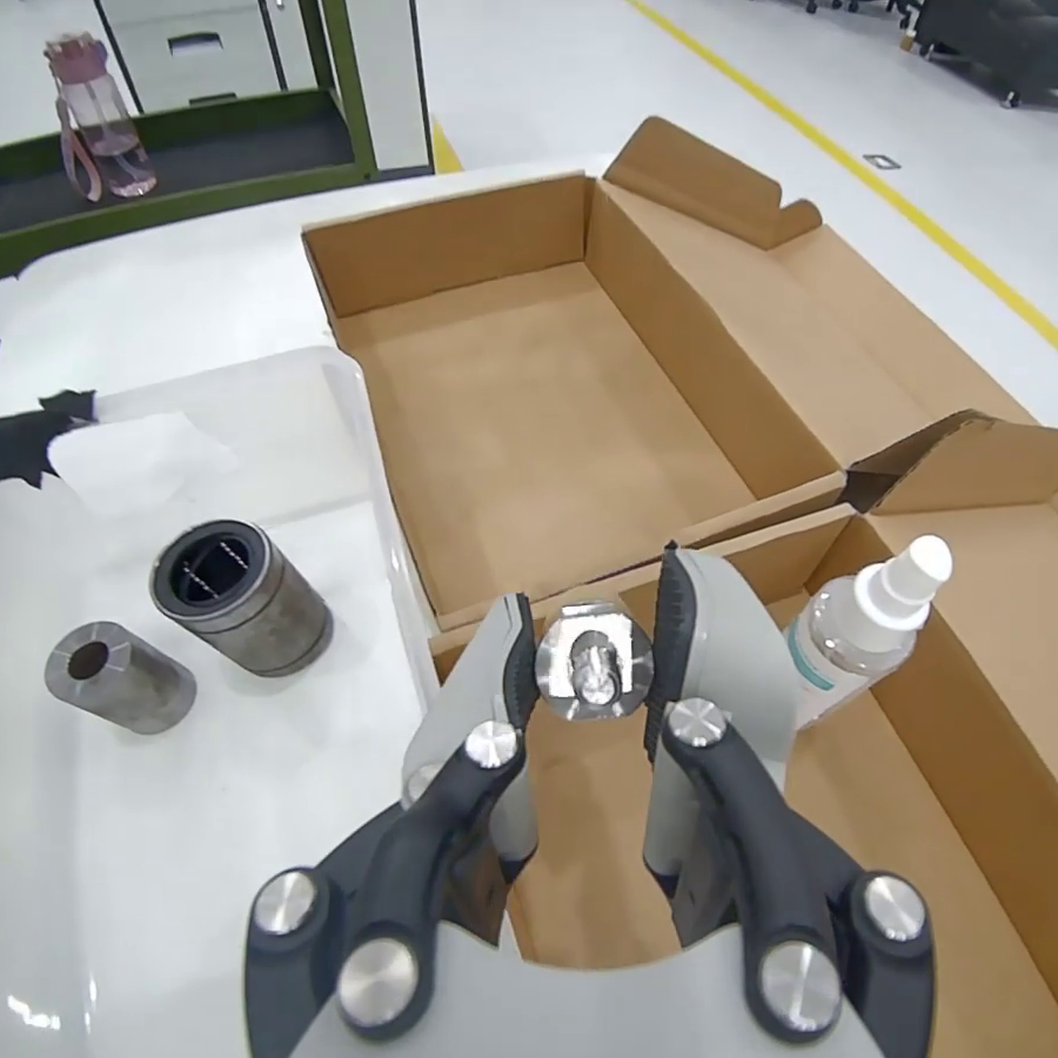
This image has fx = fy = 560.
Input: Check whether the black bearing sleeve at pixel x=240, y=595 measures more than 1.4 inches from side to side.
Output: Yes
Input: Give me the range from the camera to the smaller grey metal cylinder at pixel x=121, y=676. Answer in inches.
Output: 9.2 inches
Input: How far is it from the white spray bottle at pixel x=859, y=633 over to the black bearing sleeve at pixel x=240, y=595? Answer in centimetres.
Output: 24.4 centimetres
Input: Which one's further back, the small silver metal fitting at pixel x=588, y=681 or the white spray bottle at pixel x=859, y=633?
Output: The white spray bottle
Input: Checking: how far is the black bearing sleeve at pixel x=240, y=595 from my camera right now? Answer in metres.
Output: 0.231 metres
